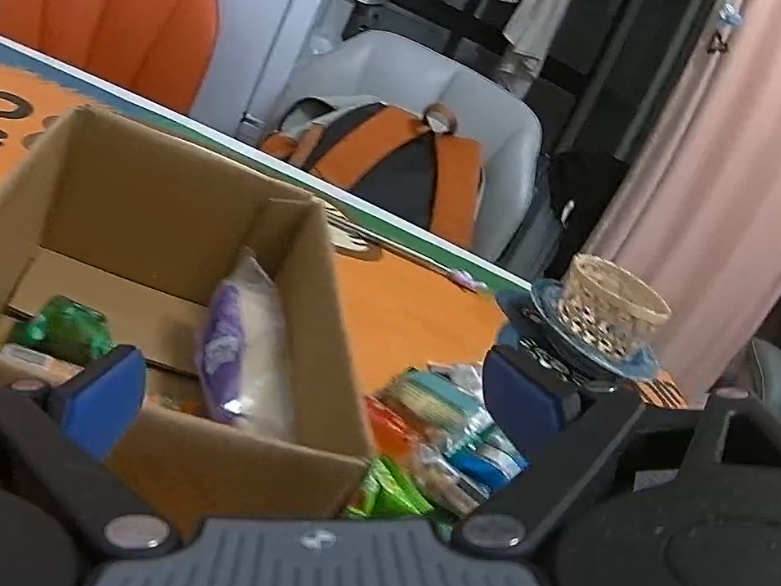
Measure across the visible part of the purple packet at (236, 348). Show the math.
True span ~ 4.4 cm
Opposite edges: (196, 352), (286, 345)
Span in the image = sqrt((286 - 196)**2 + (352 - 345)**2) = 90 px
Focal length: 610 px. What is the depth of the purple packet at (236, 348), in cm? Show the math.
Depth = focal length * true span / span in the image = 610 * 4.4 / 90 = 29.8 cm
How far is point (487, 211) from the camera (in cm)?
95.5
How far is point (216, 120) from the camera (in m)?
1.301
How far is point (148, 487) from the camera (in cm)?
17.7
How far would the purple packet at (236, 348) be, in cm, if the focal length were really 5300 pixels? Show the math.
Depth = focal length * true span / span in the image = 5300 * 4.4 / 90 = 259.1 cm
